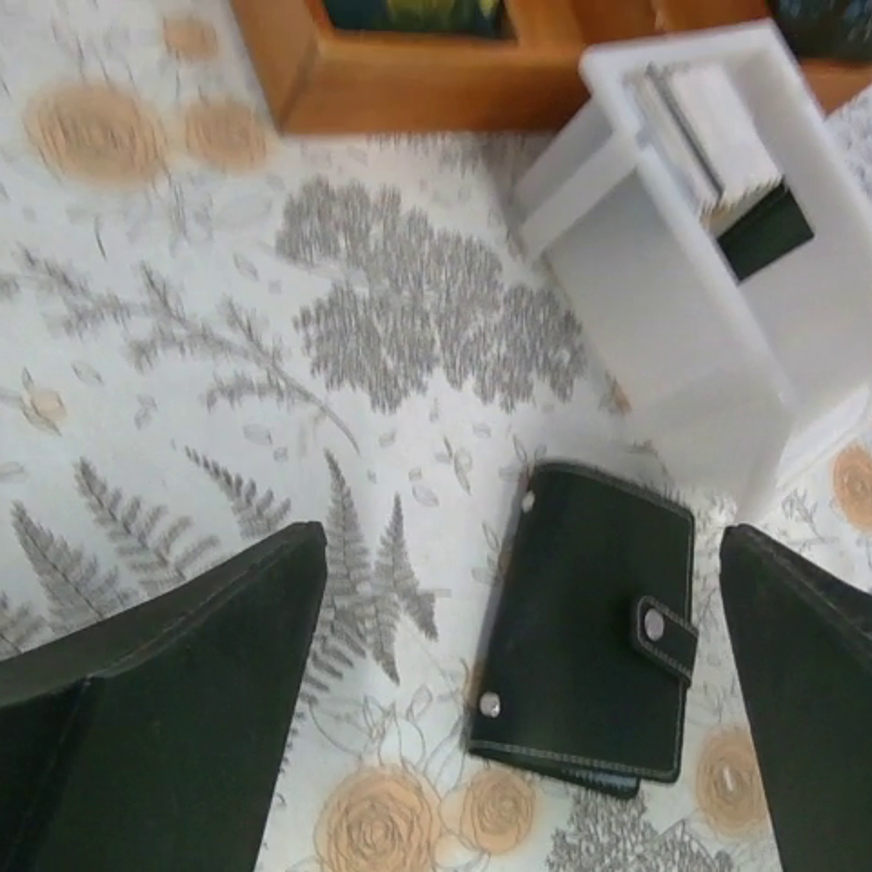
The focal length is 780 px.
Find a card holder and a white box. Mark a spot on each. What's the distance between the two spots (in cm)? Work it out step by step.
Card holder: pixel (593, 636), depth ≈ 27.3 cm
White box: pixel (754, 364), depth ≈ 26.5 cm
Difference across the image ≈ 10.9 cm
Depth difference = 27.3 - 26.5 = 0.8 cm
Straight-line distance = √(difference across the image² + depth difference²) = √(10.9² + 0.8²) = 10.9 cm
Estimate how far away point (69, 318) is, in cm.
22.9
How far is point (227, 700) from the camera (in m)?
0.104
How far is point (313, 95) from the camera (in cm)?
26.4
